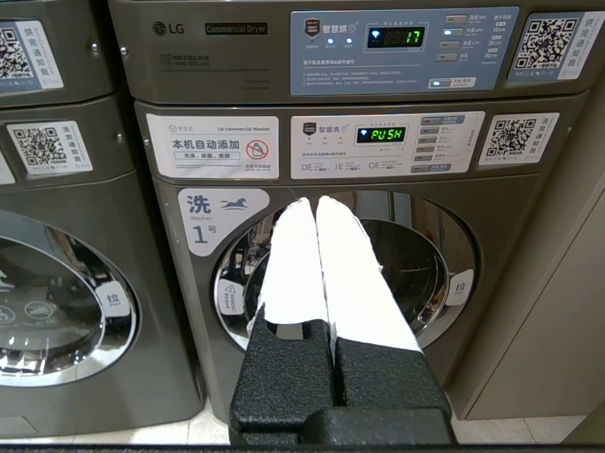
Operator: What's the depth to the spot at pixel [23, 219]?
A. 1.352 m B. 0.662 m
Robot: B
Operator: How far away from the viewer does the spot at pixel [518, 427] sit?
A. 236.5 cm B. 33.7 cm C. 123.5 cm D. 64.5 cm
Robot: C
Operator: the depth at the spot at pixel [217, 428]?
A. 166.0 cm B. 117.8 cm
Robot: B
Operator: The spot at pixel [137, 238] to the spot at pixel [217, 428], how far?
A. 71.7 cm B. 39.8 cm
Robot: A
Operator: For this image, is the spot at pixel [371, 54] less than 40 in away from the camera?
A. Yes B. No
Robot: A
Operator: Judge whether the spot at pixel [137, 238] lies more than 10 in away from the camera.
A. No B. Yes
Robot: B
